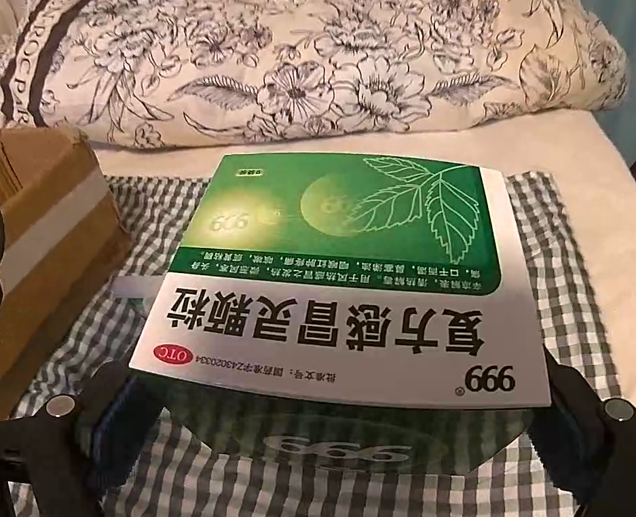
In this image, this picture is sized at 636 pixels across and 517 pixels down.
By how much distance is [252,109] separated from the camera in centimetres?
53.9

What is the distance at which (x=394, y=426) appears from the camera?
0.086 m

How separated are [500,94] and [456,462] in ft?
1.762

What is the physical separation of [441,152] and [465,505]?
0.421 m

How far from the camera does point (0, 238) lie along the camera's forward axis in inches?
6.51

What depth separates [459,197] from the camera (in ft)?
0.364

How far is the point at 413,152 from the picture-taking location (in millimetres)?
526

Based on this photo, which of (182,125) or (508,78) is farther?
(182,125)

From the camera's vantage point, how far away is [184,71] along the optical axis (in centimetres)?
53.2

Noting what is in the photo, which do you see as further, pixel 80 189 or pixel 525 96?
pixel 525 96

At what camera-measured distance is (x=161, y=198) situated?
1.707ft

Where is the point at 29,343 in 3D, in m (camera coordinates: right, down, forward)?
(-0.267, 0.087, 0.317)

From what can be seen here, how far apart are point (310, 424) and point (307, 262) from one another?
38 mm

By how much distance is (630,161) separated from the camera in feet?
4.104

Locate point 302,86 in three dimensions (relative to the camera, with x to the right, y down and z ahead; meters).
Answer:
(-0.023, -0.228, 0.526)

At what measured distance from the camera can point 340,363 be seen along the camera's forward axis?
83 millimetres

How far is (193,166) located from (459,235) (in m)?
0.527

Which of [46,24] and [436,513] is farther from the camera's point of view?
[46,24]

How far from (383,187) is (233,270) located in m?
0.047

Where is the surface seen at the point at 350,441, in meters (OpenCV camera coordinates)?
(0.008, 0.046, 0.099)

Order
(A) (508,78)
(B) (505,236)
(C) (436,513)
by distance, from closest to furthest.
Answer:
(B) (505,236) → (C) (436,513) → (A) (508,78)

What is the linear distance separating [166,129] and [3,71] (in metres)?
0.399

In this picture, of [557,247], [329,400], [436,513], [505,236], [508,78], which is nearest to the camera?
[329,400]
